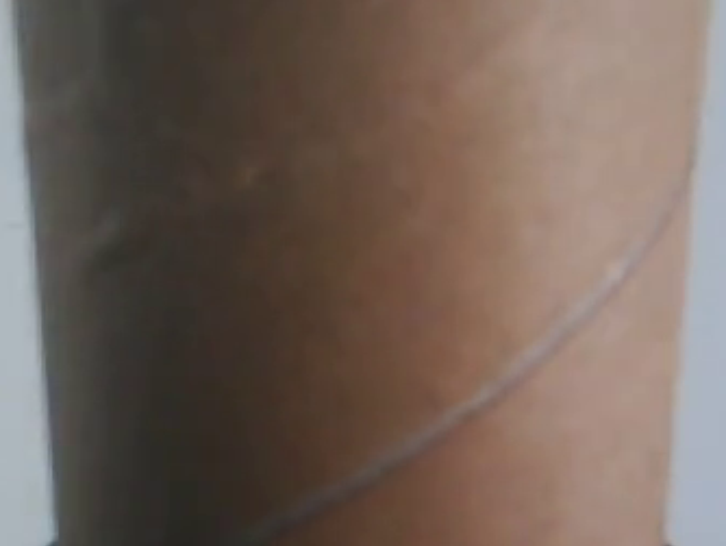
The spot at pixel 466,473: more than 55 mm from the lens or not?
Yes
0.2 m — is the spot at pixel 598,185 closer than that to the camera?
Yes
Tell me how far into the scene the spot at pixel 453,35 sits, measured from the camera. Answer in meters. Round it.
0.06 m
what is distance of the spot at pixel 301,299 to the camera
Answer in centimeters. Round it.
7 cm
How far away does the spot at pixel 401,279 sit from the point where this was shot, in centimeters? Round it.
7 cm
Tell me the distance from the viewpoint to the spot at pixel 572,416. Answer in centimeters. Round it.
7 cm
